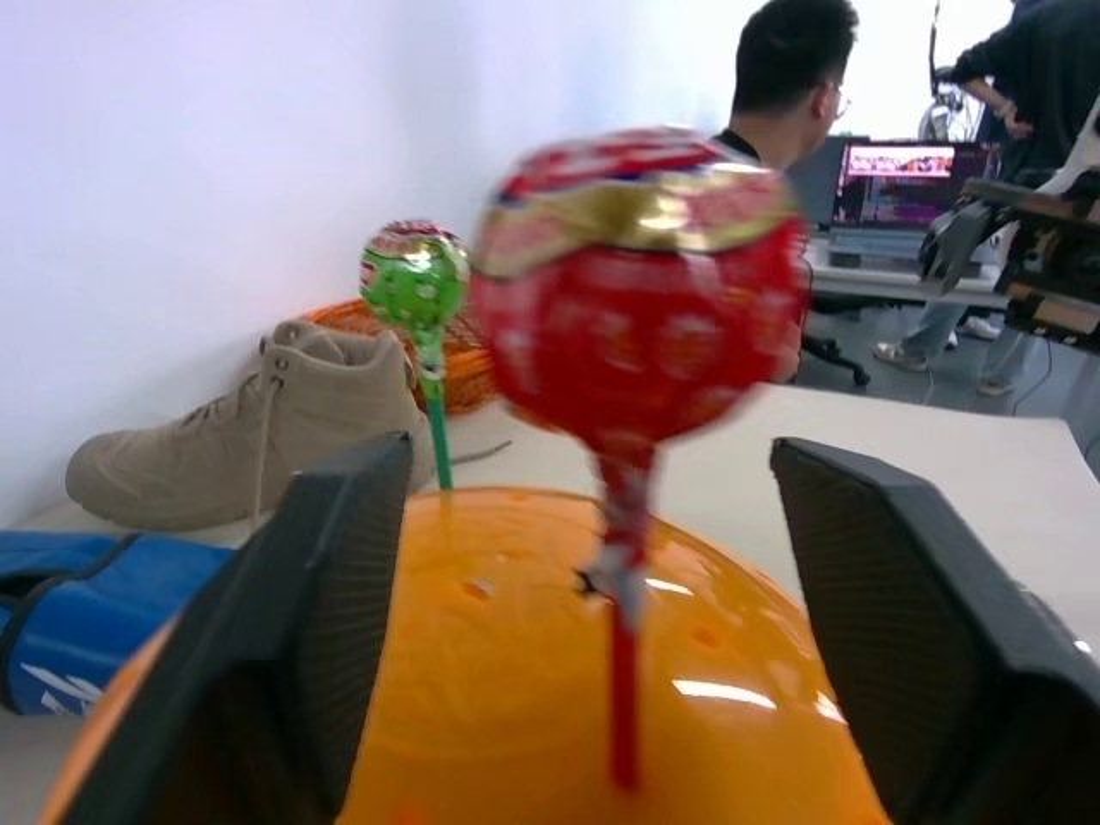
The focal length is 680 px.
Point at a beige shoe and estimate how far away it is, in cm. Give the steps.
Location: (327, 391)
Opposite edges: (74, 455), (411, 395)
Apparent size = sqrt((411 - 74)**2 + (455 - 395)**2) = 342 px
True size ~ 25.9 cm
Depth = focal length * true size / apparent size = 680 * 25.9 / 342 = 51.5 cm
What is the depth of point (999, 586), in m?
0.064
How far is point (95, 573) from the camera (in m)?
0.362
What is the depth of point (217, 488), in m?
0.505
